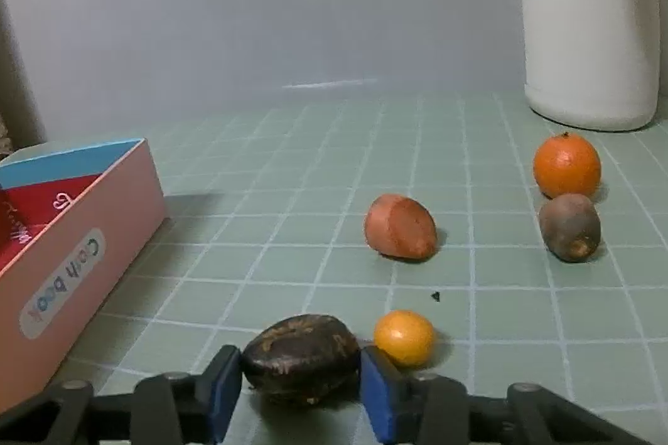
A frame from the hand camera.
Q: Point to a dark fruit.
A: 301,367
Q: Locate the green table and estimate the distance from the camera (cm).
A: 626,352, 14.4 cm
